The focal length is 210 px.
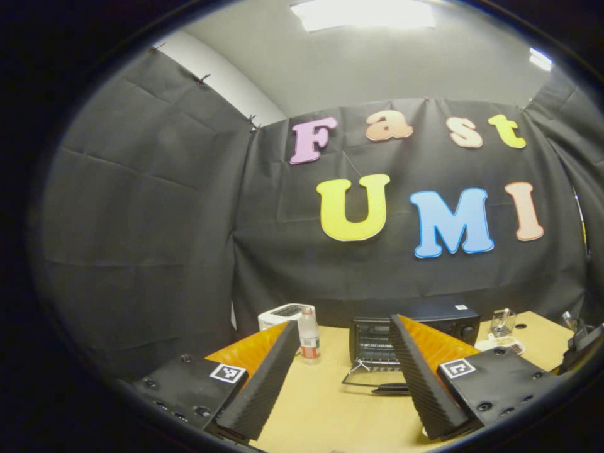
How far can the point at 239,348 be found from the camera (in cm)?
9.8

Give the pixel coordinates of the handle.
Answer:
[391, 390]

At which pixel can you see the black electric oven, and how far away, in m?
(375, 336), 0.530 m

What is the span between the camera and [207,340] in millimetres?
758

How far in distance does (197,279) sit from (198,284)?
2.4 centimetres

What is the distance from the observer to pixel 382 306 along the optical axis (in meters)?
0.73

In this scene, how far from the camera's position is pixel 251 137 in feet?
4.43

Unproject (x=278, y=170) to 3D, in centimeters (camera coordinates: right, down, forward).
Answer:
(-15.1, -38.2, 116.7)

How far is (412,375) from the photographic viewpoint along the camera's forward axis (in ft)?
0.21

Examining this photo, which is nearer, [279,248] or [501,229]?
[501,229]

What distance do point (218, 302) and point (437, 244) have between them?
106.6 cm

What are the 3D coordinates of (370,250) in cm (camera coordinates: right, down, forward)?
(28.9, 11.5, 81.4)

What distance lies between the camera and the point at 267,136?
131.1cm

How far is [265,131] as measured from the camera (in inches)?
52.72

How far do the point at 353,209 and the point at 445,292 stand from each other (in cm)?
58.4

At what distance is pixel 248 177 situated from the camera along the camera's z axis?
1.21 m

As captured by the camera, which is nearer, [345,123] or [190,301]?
[190,301]

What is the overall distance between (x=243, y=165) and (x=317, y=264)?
0.88 meters

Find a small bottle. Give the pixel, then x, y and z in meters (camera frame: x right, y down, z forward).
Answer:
(309, 336), at (0.008, 0.368, 0.511)

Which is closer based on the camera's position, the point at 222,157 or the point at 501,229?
the point at 501,229

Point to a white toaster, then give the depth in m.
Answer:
[279, 313], 0.634 m
